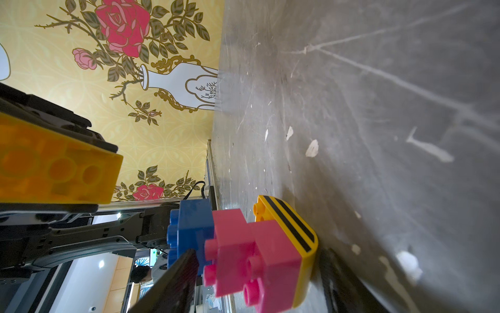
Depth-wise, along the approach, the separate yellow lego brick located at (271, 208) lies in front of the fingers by 1.9 cm.
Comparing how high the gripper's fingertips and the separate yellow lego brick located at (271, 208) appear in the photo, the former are lower.
